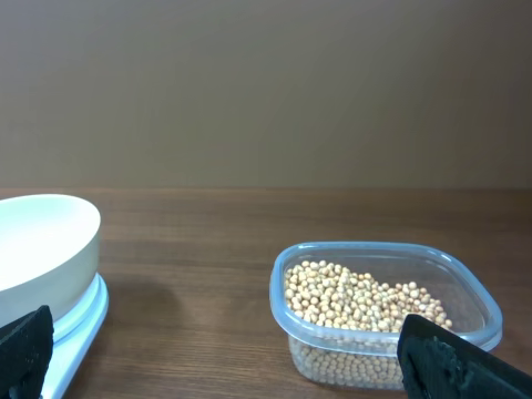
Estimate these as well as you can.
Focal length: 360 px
Question: For moving the round white bowl near (2, 261) to the scale near (77, 327), state the direction in the image: up or down.
Answer: down

Question: With the round white bowl near (2, 261) held still, would the gripper need to move right to line up with it? (yes/no)
Answer: No

Question: Going sideways, which direction moves the gripper toward the scale near (77, 327): right or left?
Answer: left

